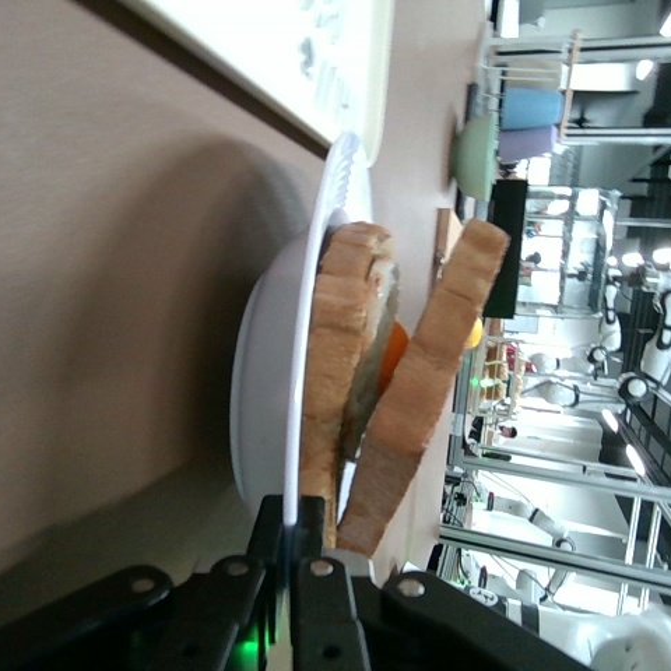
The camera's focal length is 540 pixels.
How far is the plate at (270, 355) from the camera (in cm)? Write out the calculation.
True span ≈ 12.3 cm
Edges: (247, 505), (341, 135)
Apparent span = √((341 - 247)² + (505 - 135)²) = 382 px
Depth = focal length × true span / apparent span = 540 × 12.3 / 382 = 17.4 cm
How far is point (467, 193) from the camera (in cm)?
85.5
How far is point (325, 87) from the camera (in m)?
0.286
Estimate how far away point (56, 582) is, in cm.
14.4
